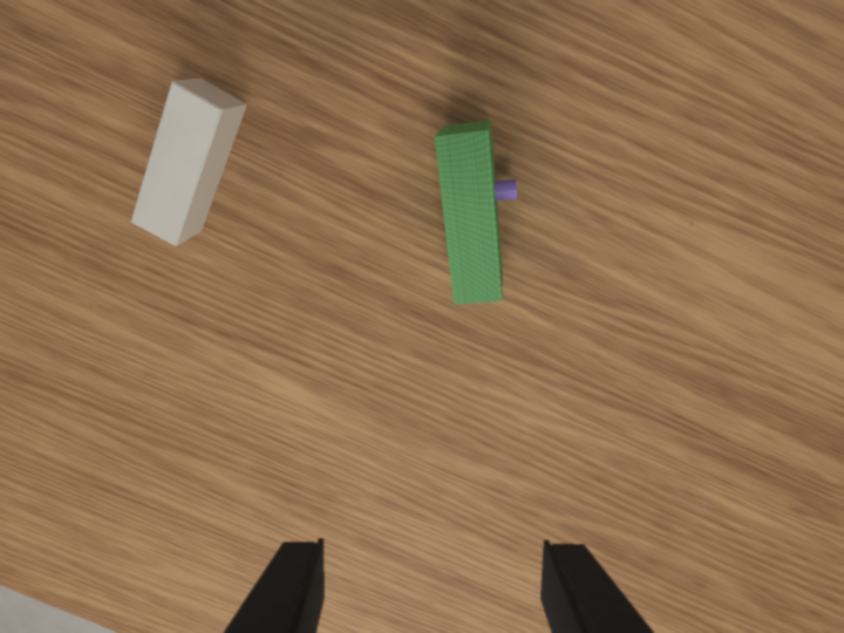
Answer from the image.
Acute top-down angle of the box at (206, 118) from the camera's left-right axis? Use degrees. 62 deg
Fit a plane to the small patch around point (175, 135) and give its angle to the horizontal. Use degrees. 0 deg
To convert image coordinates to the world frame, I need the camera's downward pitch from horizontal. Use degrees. 64 deg
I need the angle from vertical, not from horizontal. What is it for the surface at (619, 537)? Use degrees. 90 deg
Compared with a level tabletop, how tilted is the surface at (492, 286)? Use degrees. 0 deg
